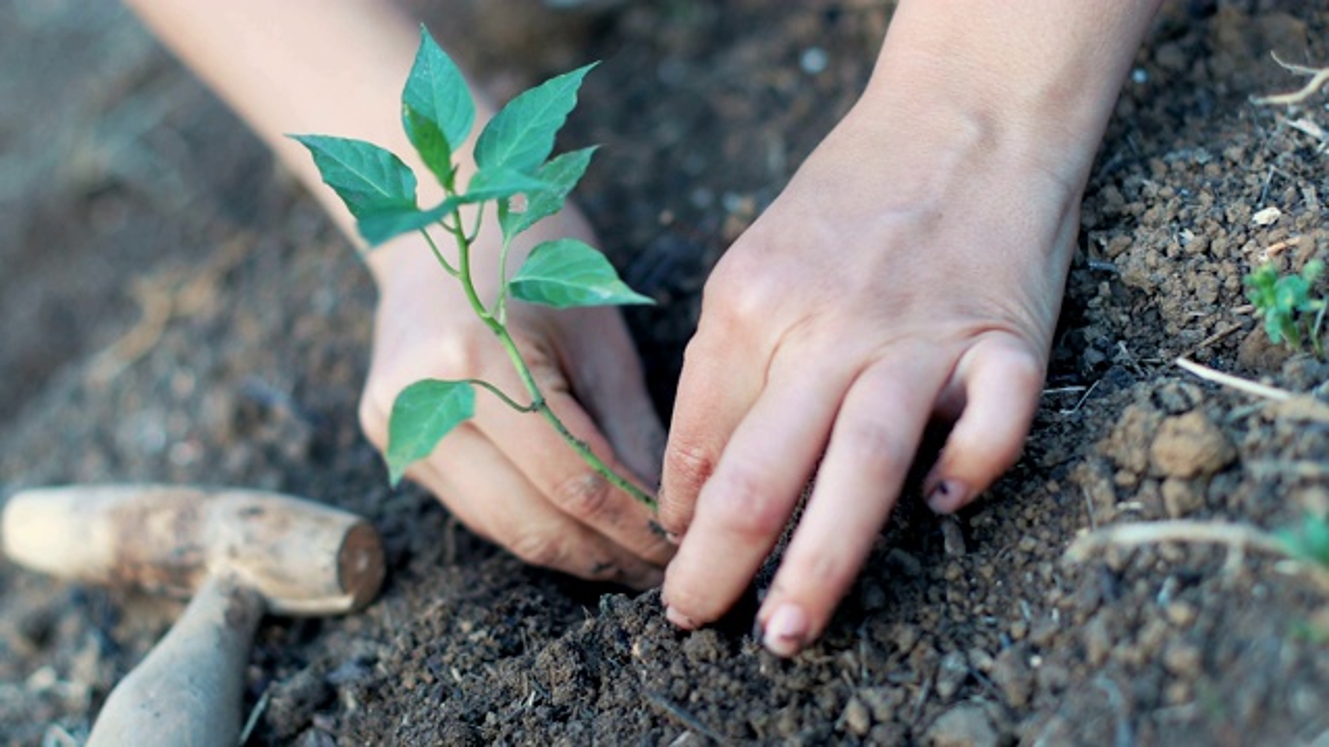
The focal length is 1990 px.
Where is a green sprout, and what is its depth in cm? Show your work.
Location: (499, 189)
Edges: (424, 32), (607, 480)
Apparent span = √((607 − 424)² + (480 − 32)²) = 484 px
True span ≈ 13.0 cm
Depth = focal length × true span / apparent span = 1990 × 13.0 / 484 = 53.5 cm
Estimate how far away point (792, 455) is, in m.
0.537
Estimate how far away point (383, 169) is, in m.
0.540
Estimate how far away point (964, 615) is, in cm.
55.0
